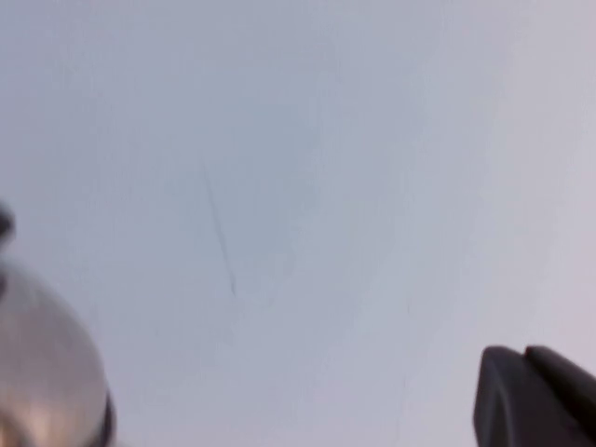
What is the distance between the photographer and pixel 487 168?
38.4 centimetres

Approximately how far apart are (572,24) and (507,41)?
0.148 ft

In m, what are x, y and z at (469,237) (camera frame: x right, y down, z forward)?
(0.120, 0.001, 0.391)

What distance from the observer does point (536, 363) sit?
107 millimetres

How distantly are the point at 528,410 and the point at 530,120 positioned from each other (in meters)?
0.33

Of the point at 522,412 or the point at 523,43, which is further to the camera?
the point at 523,43

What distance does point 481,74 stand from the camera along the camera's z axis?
373 mm

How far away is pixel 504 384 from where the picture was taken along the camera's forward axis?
0.10 meters

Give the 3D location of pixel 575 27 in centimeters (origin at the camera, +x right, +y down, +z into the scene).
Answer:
(18.4, -13.7, 37.4)

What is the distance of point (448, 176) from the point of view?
382mm

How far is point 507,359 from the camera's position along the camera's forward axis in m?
0.11

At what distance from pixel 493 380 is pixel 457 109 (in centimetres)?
29.9

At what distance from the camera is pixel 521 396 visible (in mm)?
94

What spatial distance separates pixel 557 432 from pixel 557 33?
0.36 m

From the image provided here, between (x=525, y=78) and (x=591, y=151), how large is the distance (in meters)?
0.07

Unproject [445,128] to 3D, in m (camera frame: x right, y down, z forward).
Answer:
(0.099, -0.071, 0.376)

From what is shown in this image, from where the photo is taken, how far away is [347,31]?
0.36m

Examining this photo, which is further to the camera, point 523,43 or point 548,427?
point 523,43

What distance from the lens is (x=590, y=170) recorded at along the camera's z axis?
0.39 m

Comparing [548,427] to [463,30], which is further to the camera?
[463,30]

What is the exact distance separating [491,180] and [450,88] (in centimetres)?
6.8
